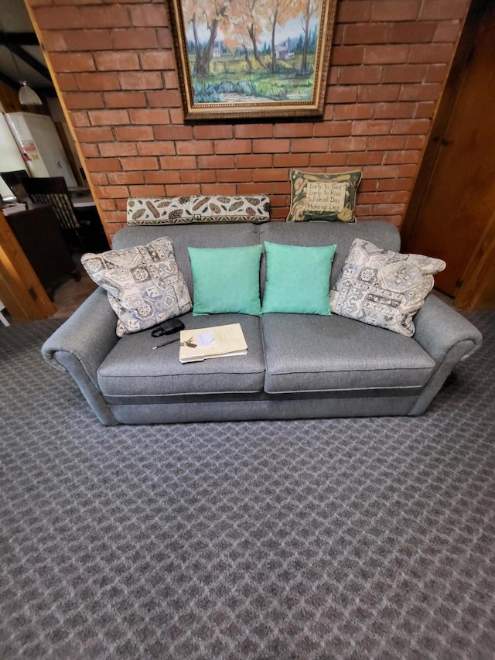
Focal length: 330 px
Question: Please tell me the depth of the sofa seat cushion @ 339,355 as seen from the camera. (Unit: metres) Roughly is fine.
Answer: 1.49 m

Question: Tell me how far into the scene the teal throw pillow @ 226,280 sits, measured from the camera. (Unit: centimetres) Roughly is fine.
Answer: 174 cm

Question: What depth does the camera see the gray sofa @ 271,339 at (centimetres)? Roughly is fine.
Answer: 161 cm

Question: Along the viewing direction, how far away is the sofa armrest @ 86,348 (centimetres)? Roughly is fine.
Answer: 144 cm

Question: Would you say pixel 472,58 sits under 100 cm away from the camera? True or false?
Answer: false

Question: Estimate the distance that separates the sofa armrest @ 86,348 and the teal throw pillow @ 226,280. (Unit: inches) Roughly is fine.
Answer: 29 in

